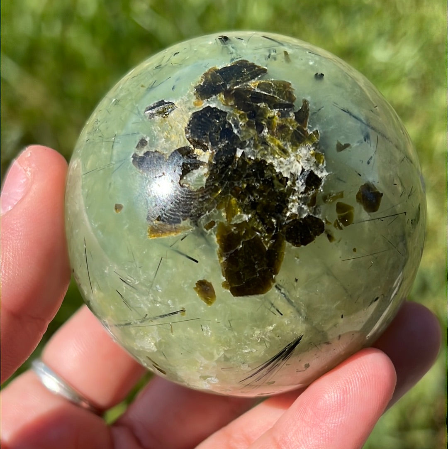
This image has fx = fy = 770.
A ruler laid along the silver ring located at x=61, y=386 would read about 20 millimeters.
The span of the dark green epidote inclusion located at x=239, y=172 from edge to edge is 36 millimeters.
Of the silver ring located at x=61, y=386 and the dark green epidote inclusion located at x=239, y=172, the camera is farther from the silver ring.
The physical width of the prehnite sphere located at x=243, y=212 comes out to 58 millimeters.
